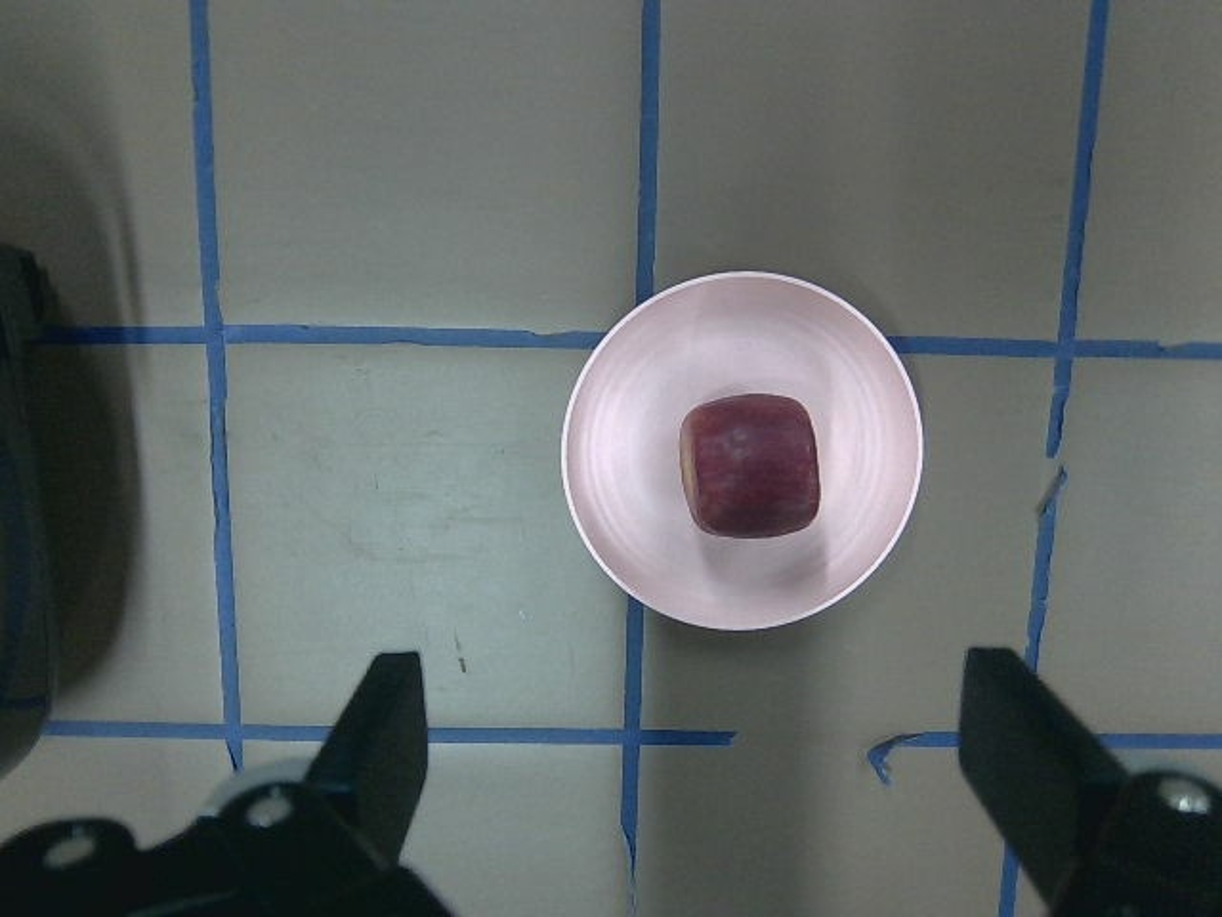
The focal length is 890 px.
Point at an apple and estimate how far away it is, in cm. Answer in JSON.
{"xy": [749, 457], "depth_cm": 42.8}
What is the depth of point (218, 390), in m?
0.498
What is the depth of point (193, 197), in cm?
48.1
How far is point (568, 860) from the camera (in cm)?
54.9
